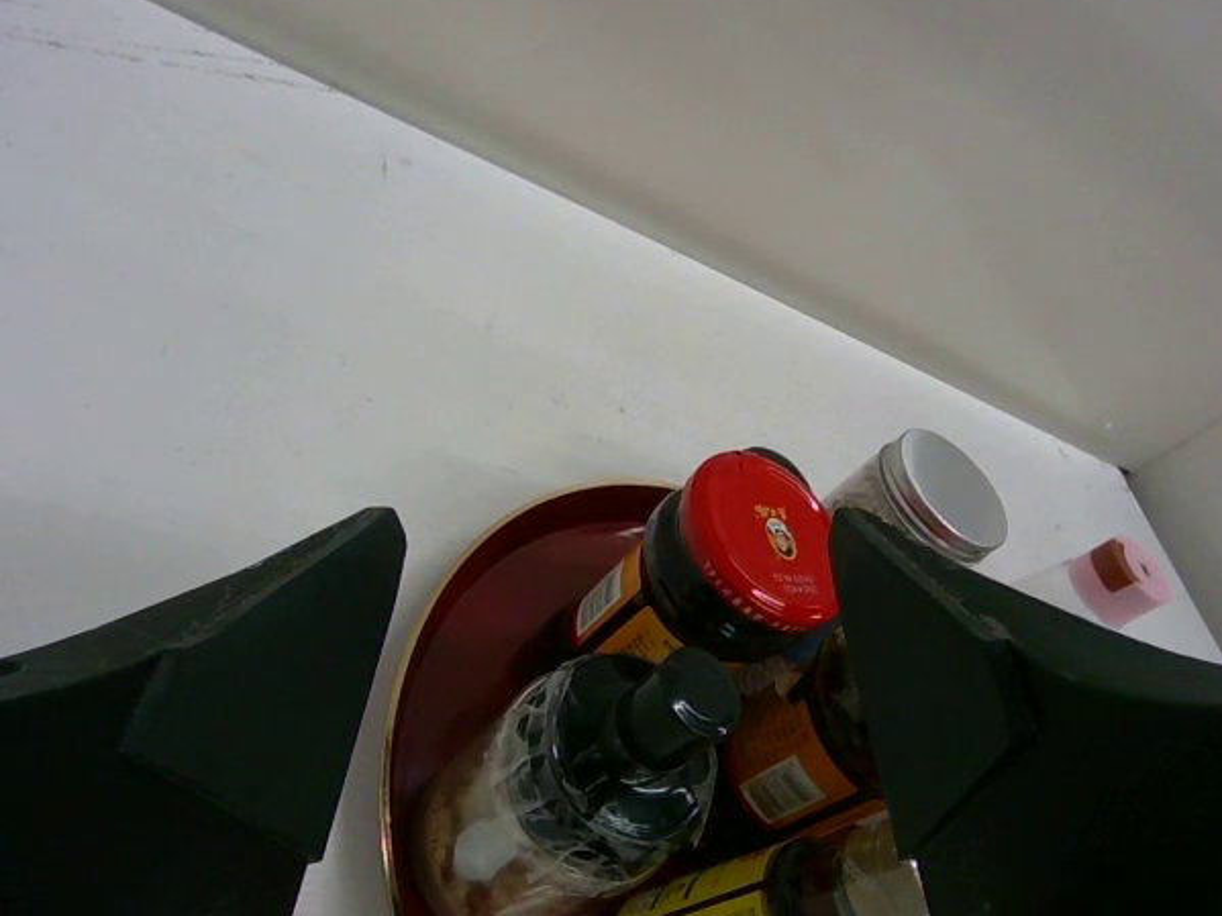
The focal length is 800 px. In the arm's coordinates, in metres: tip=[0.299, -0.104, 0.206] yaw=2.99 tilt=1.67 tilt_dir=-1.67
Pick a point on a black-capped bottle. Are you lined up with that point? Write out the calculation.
Black-capped bottle: at (633, 733)
Going straight down, the gripper lands at: (326, 839)
Error right in the picture: about 0.044 m
Error up in the picture: about -0.002 m
Picture right, in the arm's axes = (cos(yaw), sin(yaw)) = (cos(2.99), sin(2.99)) = (-0.989, 0.151)
Picture up, in the arm's axes = (-sin(yaw), cos(yaw)) = (-0.151, -0.989)
Move = error right * picture right + error up * picture up = 0.044 * (-0.989, 0.151) + (-0.002) * (-0.151, -0.989) = (-0.043, 0.009) m
Goal = tip + move = (0.299, -0.104) + (-0.043, 0.009) = (0.256, -0.095) m
Distance to move = sqrt((-0.043)^2 + 0.009^2) = 0.044 m
Lined up (within 0.02 m)? 0.044 >= 0.02, so no
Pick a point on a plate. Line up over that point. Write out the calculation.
Plate: at (478, 631)
Going straight down, the gripper lands at: (326, 839)
Error right in the picture: about 0.039 m
Error up in the picture: about 0.090 m
Picture right, in the arm's axes = (cos(yaw), sin(yaw)) = (cos(2.99), sin(2.99)) = (-0.989, 0.151)
Picture up, in the arm's axes = (-sin(yaw), cos(yaw)) = (-0.151, -0.989)
Move = error right * picture right + error up * picture up = 0.039 * (-0.989, 0.151) + 0.090 * (-0.151, -0.989) = (-0.052, -0.083) m
Goal = tip + move = (0.299, -0.104) + (-0.052, -0.083) = (0.247, -0.187) m
Distance to move = sqrt((-0.052)^2 + (-0.083)^2) = 0.098 m
Lined up to begin with (within 0.02 m)? 0.098 >= 0.02, so no
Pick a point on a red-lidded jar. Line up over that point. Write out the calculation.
Red-lidded jar: at (755, 539)
Going straight down, the gripper lands at: (326, 839)
Error right in the picture: about 0.081 m
Error up in the picture: about 0.065 m
Picture right, in the arm's axes = (cos(yaw), sin(yaw)) = (cos(2.99), sin(2.99)) = (-0.989, 0.151)
Picture up, in the arm's axes = (-sin(yaw), cos(yaw)) = (-0.151, -0.989)
Move = error right * picture right + error up * picture up = 0.081 * (-0.989, 0.151) + 0.065 * (-0.151, -0.989) = (-0.090, -0.052) m
Goal = tip + move = (0.299, -0.104) + (-0.090, -0.052) = (0.209, -0.156) m
Distance to move = sqrt((-0.090)^2 + (-0.052)^2) = 0.104 m
Lined up to begin with (within 0.02 m)? 0.104 >= 0.02, so no
